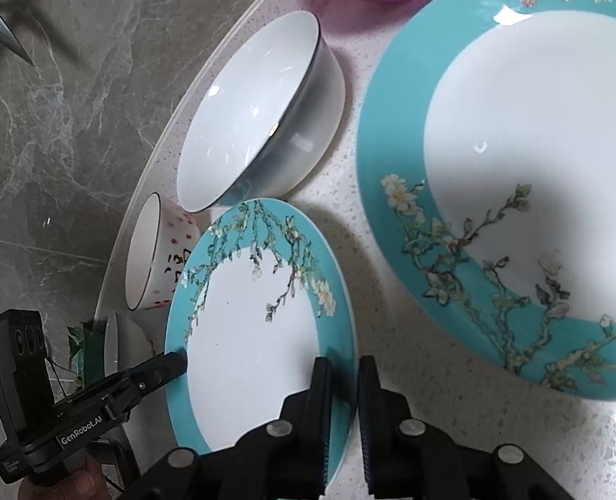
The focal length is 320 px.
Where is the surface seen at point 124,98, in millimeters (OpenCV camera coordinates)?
(-205, -171, 285)

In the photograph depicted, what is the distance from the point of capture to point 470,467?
58mm

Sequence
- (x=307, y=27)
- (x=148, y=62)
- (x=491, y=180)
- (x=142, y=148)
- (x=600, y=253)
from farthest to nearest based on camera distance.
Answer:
(x=142, y=148), (x=148, y=62), (x=307, y=27), (x=491, y=180), (x=600, y=253)

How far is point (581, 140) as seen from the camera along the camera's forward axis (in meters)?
0.097

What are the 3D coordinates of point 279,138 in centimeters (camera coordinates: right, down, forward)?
(-1.6, -6.0, 16.5)

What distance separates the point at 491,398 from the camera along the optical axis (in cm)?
10.8

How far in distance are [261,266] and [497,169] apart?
0.143 meters

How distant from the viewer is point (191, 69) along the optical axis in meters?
0.297

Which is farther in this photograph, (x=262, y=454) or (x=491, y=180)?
(x=491, y=180)

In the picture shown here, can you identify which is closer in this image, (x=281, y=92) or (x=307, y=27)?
(x=307, y=27)

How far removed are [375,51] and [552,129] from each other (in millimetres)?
148

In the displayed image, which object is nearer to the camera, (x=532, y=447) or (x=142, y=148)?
(x=532, y=447)

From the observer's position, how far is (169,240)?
0.847ft

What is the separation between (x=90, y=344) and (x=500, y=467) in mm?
604

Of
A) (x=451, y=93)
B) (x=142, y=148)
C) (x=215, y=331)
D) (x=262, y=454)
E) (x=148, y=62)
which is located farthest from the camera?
(x=142, y=148)

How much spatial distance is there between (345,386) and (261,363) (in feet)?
0.259

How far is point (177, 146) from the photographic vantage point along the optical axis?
347 mm

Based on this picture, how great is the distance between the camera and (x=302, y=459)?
0.226ft

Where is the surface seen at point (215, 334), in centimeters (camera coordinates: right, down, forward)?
(-7.1, 6.2, 22.8)

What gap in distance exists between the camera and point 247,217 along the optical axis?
0.203 meters

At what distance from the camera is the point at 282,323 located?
0.571 ft

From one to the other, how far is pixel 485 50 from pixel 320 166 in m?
0.135

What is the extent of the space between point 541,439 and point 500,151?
130 millimetres
